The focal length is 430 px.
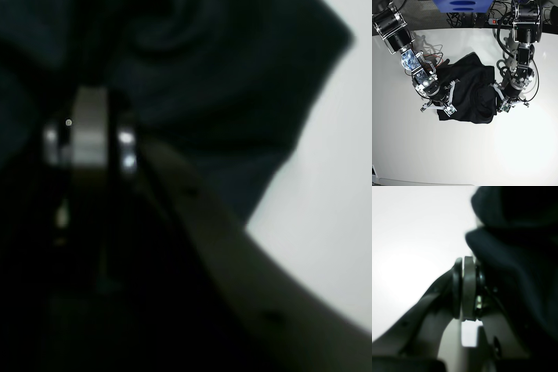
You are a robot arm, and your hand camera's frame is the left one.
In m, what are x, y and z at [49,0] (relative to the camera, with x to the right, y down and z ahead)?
(-0.040, -0.055, 0.118)

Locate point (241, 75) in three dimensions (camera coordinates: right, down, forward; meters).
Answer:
(0.016, -0.033, 0.131)

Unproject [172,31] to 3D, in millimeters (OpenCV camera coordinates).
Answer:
(-4, -45, 124)

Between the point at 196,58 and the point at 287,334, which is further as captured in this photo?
the point at 196,58

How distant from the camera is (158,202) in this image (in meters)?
0.084

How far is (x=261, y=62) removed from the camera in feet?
0.435

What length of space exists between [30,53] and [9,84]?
0.011m

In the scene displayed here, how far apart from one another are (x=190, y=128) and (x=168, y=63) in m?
0.020

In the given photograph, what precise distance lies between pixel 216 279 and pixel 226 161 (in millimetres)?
73

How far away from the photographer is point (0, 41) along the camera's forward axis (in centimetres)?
11.6

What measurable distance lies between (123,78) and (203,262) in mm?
72

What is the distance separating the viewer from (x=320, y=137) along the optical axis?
14.8 cm

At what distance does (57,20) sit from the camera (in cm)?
11.8

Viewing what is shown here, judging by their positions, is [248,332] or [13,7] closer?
[248,332]

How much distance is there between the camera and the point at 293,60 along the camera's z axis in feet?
0.445

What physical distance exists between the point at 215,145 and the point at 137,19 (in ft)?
0.143

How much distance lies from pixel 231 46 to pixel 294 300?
8.7 cm

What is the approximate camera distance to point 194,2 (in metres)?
0.126

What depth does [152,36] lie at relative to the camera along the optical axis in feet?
0.401

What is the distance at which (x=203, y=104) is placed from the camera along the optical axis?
0.418 ft

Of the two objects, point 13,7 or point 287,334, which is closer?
point 287,334
